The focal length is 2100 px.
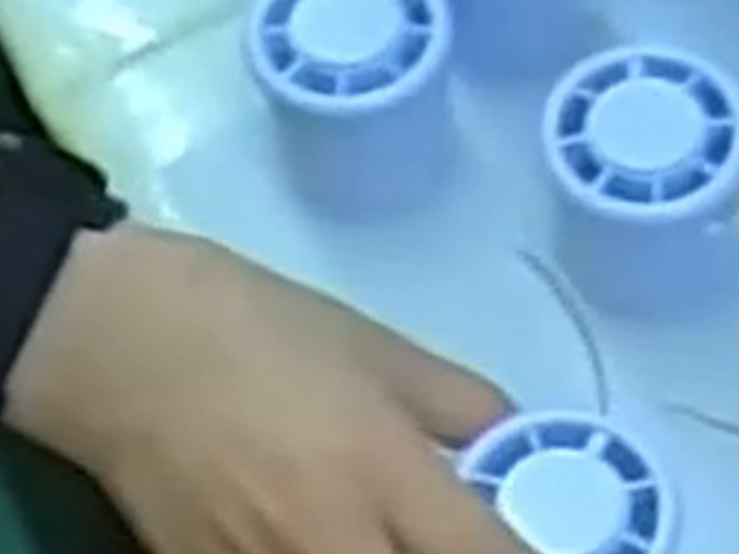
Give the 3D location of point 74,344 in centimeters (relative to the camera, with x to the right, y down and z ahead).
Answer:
(-6.7, 1.6, 49.0)

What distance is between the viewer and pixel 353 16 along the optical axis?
0.587m

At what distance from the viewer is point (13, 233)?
48.7 centimetres

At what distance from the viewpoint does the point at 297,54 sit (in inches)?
23.01

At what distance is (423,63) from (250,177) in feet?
0.247

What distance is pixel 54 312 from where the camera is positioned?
49.1cm

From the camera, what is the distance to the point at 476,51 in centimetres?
62.8

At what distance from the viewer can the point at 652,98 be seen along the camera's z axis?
1.844 ft

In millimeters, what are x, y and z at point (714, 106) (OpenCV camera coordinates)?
(92, -46, 561)

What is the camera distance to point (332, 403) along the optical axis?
474 mm

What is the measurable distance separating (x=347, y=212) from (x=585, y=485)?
0.148m

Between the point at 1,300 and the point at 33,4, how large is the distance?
0.716ft

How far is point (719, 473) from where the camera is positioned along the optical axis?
21.57 inches

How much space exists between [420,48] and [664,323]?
10.1 cm

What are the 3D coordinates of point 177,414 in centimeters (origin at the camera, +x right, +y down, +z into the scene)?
(-4.4, 3.2, 48.6)

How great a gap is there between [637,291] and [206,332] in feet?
0.516

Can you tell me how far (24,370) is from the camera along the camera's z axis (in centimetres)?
49.5

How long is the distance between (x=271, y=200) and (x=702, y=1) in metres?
0.149
